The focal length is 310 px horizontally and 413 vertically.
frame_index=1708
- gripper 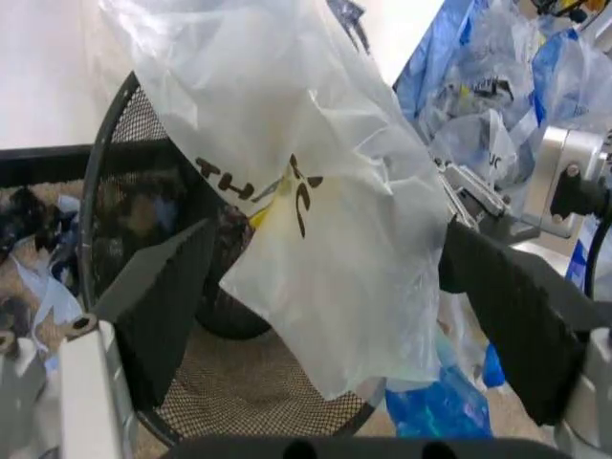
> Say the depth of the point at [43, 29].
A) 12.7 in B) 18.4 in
A) 12.7 in
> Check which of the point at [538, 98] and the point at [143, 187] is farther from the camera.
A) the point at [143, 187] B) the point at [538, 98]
B) the point at [538, 98]
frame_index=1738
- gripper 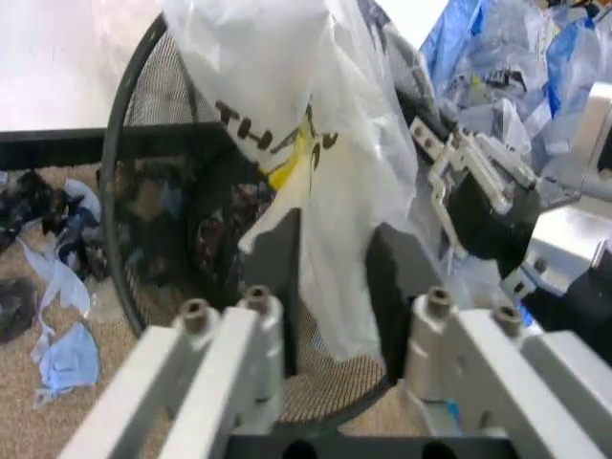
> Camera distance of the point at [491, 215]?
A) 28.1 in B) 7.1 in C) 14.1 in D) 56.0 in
B) 7.1 in
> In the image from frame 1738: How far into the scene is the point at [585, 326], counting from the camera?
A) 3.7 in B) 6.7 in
B) 6.7 in
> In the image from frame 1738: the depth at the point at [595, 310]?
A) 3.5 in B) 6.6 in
B) 6.6 in
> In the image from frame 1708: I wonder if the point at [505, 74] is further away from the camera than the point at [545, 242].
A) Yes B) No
A) Yes
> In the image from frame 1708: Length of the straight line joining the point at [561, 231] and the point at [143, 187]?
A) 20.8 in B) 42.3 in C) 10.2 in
A) 20.8 in
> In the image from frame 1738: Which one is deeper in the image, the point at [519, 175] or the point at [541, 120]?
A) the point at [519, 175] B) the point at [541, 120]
B) the point at [541, 120]
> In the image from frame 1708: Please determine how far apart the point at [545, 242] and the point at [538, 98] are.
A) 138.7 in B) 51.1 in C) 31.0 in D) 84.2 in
C) 31.0 in
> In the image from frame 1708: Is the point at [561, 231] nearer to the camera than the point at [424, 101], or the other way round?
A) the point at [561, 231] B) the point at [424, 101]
A) the point at [561, 231]
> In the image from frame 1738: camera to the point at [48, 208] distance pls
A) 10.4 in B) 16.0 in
B) 16.0 in
